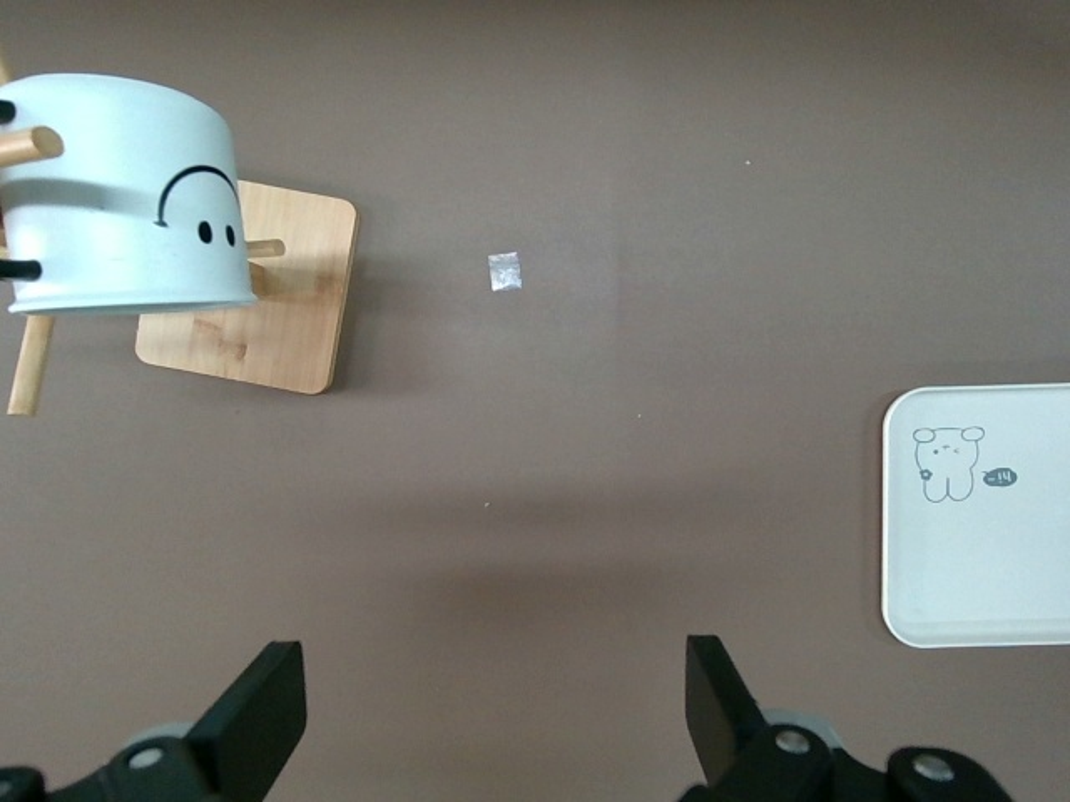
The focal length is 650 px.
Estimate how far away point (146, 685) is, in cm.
55.7
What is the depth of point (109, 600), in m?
0.552
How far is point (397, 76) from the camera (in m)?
0.523
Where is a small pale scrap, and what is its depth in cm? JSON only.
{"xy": [504, 273], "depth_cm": 53.3}
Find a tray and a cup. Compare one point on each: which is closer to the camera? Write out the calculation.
Tray: pixel (987, 518), depth ~ 54.1 cm
Cup: pixel (126, 201), depth ~ 24.9 cm
Comparison: 24.9 < 54.1
Closer: cup
